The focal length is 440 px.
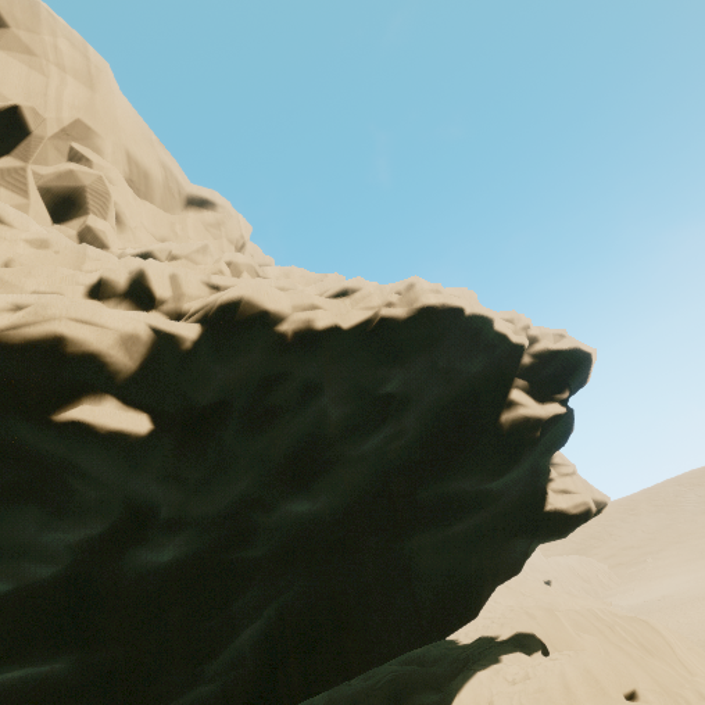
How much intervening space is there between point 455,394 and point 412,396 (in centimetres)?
134

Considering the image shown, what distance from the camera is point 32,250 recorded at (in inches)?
387

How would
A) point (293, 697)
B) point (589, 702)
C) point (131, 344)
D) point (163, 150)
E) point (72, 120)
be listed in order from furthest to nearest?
point (163, 150) > point (72, 120) > point (293, 697) > point (589, 702) > point (131, 344)

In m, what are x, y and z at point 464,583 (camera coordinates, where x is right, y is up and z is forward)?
(3.33, -6.82, 13.51)

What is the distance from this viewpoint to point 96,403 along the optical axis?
635 centimetres

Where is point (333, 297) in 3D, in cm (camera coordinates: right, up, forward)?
(-38, 116, 920)

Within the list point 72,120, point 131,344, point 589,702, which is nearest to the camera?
point 131,344

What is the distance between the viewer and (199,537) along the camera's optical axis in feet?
29.6

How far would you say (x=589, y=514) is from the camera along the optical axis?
14.0m

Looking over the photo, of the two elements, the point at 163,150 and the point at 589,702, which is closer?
the point at 589,702

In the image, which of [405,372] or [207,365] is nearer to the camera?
[207,365]

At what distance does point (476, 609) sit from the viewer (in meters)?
14.1

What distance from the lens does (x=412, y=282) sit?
9381 millimetres

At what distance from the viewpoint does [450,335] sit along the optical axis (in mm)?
10043

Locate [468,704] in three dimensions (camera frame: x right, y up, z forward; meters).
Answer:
(2.51, -7.57, 9.95)

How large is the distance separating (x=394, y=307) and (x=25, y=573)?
26.0ft

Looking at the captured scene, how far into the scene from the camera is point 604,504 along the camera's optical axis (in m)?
14.3

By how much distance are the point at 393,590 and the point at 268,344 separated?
7847mm

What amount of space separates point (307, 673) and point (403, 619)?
2828 millimetres

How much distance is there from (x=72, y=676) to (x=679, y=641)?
872 inches

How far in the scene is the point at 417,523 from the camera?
11.5 metres

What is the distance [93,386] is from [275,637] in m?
7.62

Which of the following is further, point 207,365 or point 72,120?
point 72,120
